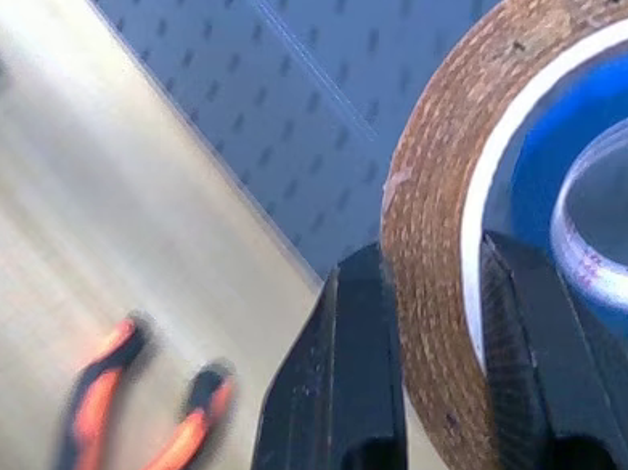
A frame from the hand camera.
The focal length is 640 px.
[request] Range to the spot at (342, 303)? No need to be exact. Reply in plain English.
[reply] The camera's distance to the spot at (342, 303) comes out to 8 cm.
[request] So how far away from us is the spot at (619, 10) in this picture? No need to be exact. Reply in plain English.
[reply] The estimated depth of the spot at (619, 10) from the camera is 9 cm.
[request] How far does the spot at (100, 405) lie from the point of view of this shot? No need to be exact. Reply in plain English.
[reply] The distance between the lens and the spot at (100, 405) is 26 cm.
[request] The spot at (142, 279) or the spot at (23, 409): which one is nearer the camera? Reply in plain English.
[reply] Of the two, the spot at (142, 279) and the spot at (23, 409), the one nearest the camera is the spot at (23, 409).
[request] Looking at this photo, what's the depth of the spot at (138, 259)? No need to be exact. Reply in plain English.
[reply] The depth of the spot at (138, 259) is 32 cm.
[request] What's the depth to the spot at (230, 316)? No need to be exact. Reply in plain English.
[reply] Looking through the camera, the spot at (230, 316) is about 33 cm away.
